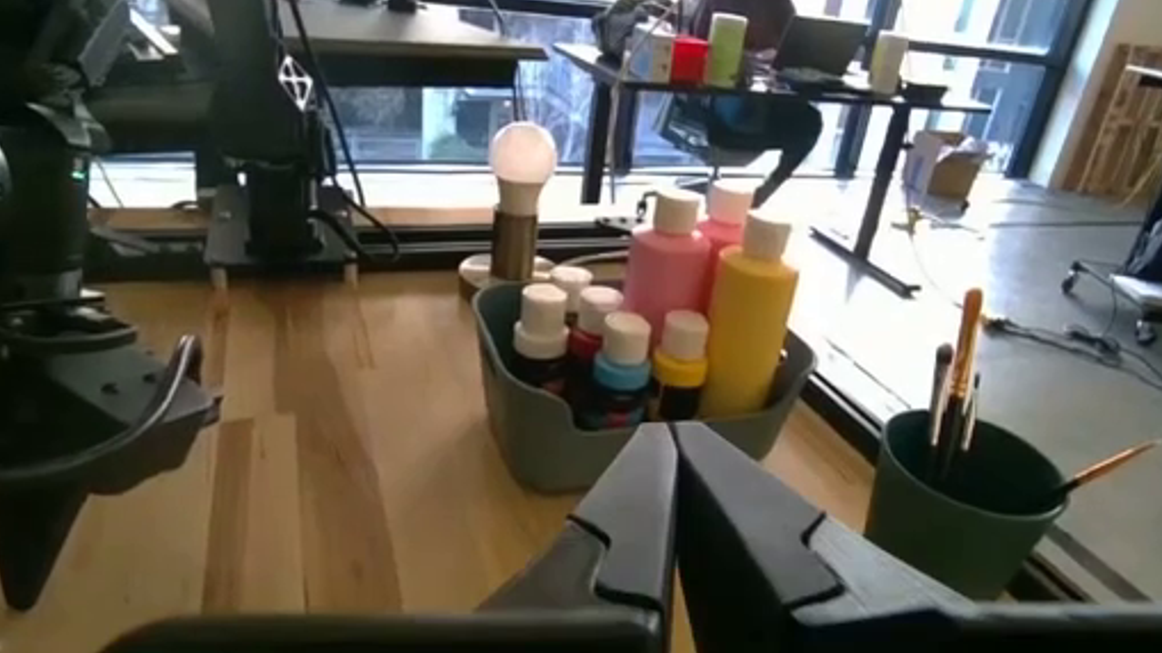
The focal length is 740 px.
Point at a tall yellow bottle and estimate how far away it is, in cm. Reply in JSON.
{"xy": [752, 297], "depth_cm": 43.2}
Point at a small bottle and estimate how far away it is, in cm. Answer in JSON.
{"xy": [622, 364], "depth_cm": 42.8}
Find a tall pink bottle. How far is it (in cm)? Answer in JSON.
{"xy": [667, 254], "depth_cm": 44.3}
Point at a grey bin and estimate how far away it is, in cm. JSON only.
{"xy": [555, 455], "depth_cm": 41.8}
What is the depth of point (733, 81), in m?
2.397
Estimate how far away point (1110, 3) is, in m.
4.422
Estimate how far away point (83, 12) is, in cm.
25.8
